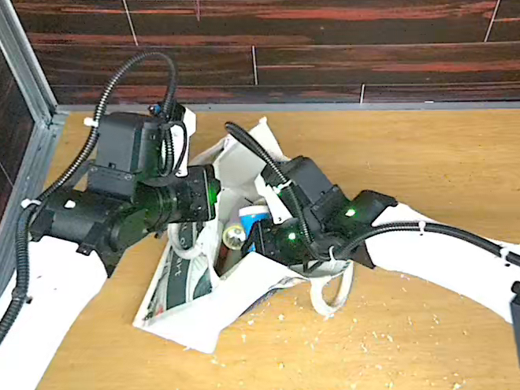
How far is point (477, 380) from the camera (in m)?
0.868
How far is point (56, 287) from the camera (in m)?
0.475
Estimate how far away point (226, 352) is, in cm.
90.3
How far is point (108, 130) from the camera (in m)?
0.563
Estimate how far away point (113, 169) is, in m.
0.566
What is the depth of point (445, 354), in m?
0.896
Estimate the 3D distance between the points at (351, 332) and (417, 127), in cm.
46.9
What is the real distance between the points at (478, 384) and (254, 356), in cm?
33.9
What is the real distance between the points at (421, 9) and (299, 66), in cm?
26.1
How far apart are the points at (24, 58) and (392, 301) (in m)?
0.827
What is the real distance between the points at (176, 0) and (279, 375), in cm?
66.0
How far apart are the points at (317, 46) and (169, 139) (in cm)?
55.6
